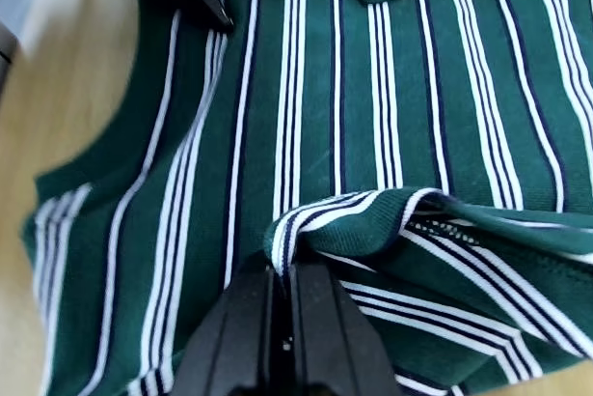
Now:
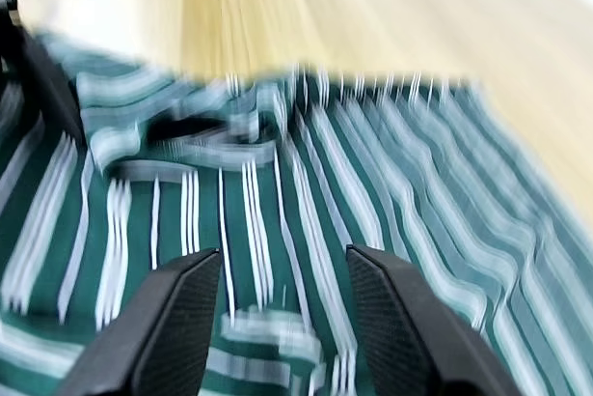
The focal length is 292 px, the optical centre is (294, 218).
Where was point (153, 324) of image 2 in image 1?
on the gripper
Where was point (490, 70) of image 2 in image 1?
out of view
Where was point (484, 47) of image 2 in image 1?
out of view
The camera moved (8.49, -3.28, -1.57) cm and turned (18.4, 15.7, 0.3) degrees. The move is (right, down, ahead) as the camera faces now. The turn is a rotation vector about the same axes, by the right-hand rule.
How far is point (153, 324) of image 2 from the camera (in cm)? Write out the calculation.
Same point in image 1: it moves with the camera, so can't triangulate
Depth by eye: about 6.2 cm
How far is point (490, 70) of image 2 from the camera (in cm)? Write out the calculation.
Same point in image 1: out of view, so can't triangulate
Depth by eye: about 31.6 cm
